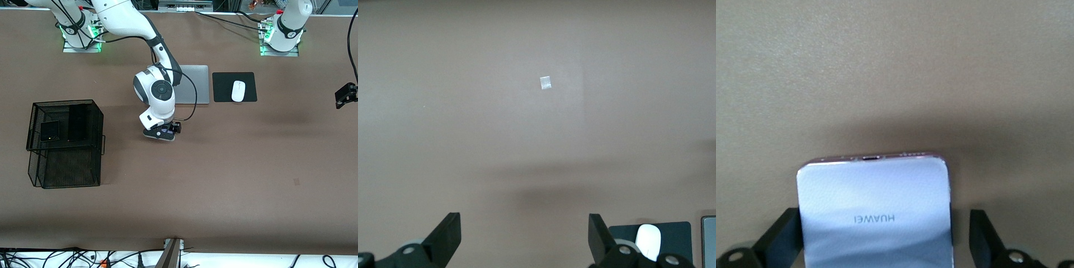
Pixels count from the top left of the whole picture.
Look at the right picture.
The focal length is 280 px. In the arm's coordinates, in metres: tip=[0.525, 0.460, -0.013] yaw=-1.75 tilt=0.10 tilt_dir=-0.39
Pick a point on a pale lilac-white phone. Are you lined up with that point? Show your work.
Pale lilac-white phone: pixel (875, 215)
Spot straight below the gripper: (889, 216)
Offset right in the image ≈ -0.005 m
Offset up in the image ≈ 0.012 m
Image right, in the arm's axes = (cos(yaw), sin(yaw)) = (cos(-1.75), sin(-1.75)) = (-0.178, -0.984)
Image up, in the arm's axes = (-sin(yaw), cos(yaw)) = (0.984, -0.178)
Move = offset right × image right + offset up × image up = -0.005 × (-0.178, -0.984) + 0.012 × (0.984, -0.178) = (0.013, 0.003) m
Target = tip + move = (0.525, 0.460) + (0.013, 0.003) = (0.538, 0.463) m
Length of the move = √(0.013² + 0.003²) = 0.013 m
Lined up (within 0.02 m)? 0.013 < 0.02, so yes
